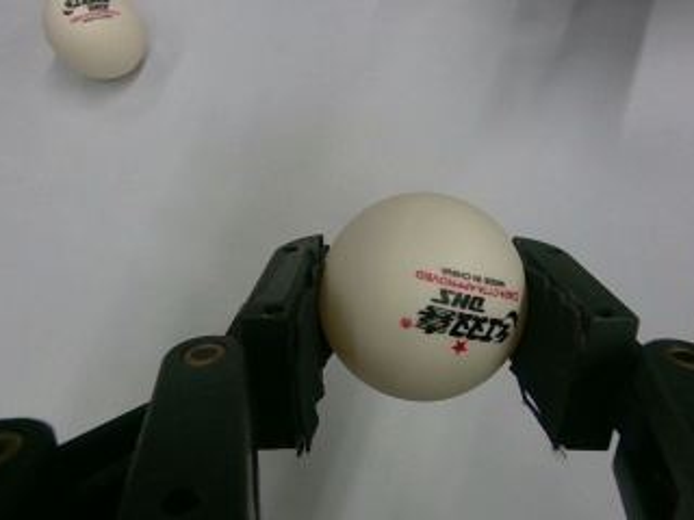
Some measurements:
Could you tell me the width of the ping-pong ball at pixel (421, 295) in meters?
roughly 0.034 m
What's the distance between the white ball at pixel (94, 27) and the ping-pong ball at pixel (421, 295) in meters?
roughly 0.205 m
which is deeper the ping-pong ball at pixel (421, 295) or the white ball at pixel (94, 27)
the white ball
